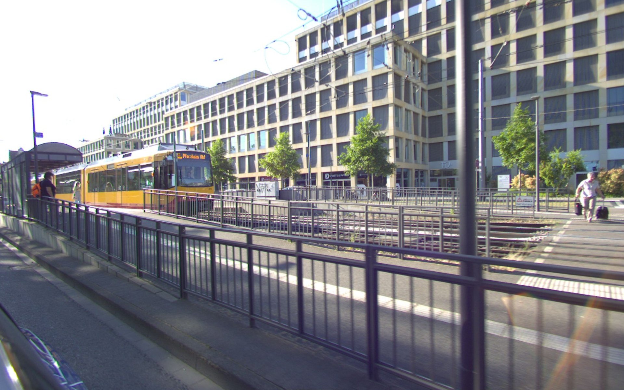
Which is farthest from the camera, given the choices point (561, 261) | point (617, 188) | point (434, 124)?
point (434, 124)

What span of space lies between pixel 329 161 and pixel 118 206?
30074 mm

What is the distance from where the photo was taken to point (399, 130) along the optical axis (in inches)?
1590

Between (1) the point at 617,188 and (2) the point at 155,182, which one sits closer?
(2) the point at 155,182

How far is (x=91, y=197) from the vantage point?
22.1 m

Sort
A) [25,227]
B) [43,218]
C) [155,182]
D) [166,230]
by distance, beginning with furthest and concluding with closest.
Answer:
[155,182]
[25,227]
[43,218]
[166,230]

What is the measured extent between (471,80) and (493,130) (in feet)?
150

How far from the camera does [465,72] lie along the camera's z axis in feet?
6.58

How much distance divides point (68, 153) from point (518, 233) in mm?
16708

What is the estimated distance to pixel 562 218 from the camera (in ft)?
38.5

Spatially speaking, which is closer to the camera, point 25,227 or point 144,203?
point 25,227

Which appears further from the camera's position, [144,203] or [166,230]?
[144,203]

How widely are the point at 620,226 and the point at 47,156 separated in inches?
777

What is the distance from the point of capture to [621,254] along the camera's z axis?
5871 millimetres

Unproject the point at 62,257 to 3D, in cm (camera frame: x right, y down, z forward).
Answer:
(-568, 143, 753)

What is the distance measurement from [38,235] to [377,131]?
28324mm

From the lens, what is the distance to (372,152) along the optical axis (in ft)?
106

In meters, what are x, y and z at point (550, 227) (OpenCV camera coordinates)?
(7.78, 1.06, 10.38)

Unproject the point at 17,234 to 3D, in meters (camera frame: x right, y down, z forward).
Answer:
(-11.39, 1.54, 12.75)

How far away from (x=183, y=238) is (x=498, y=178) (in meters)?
39.5

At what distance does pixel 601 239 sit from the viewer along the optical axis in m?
7.58

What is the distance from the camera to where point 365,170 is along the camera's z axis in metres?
34.1

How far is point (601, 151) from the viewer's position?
34.3 m
